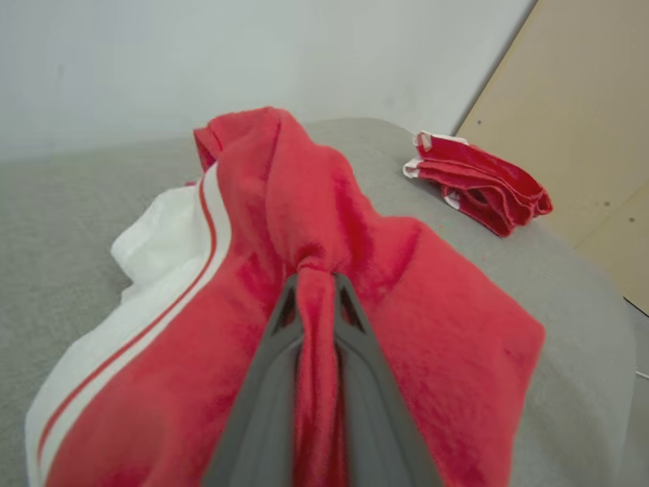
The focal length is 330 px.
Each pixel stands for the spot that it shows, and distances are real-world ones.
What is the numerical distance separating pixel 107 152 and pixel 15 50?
0.17m

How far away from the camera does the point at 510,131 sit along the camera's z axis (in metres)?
1.10

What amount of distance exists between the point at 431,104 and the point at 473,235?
83.4cm

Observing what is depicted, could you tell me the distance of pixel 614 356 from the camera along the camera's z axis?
0.30 meters

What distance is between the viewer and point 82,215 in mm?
221

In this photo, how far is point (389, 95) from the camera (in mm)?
870

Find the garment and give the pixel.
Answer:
[418, 291]

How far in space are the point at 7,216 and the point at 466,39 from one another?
3.667ft

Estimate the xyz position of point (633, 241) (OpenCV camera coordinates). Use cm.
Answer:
(88.2, -0.7, 96.4)

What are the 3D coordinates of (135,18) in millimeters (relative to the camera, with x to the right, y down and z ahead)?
(-229, -273, 377)

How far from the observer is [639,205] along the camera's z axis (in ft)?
3.03

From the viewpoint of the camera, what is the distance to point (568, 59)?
91.4cm

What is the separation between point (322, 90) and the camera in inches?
26.99

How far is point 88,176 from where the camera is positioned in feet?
0.85

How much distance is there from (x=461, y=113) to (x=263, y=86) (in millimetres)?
932

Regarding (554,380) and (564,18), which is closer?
(554,380)

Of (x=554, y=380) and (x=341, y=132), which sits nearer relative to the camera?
(x=554, y=380)

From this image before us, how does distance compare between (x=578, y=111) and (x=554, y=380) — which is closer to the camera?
(x=554, y=380)
